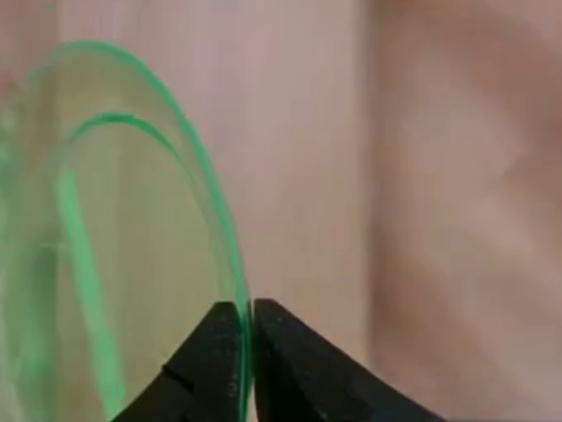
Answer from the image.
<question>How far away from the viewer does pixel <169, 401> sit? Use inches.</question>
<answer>2.5 inches</answer>
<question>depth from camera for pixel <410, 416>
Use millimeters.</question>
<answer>64 millimeters</answer>
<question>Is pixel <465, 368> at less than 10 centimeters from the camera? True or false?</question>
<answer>false</answer>
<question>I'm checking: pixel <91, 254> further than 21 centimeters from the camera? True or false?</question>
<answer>true</answer>
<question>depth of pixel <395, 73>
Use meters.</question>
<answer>0.292 meters</answer>
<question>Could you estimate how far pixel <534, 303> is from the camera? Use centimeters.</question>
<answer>25.9 centimeters</answer>
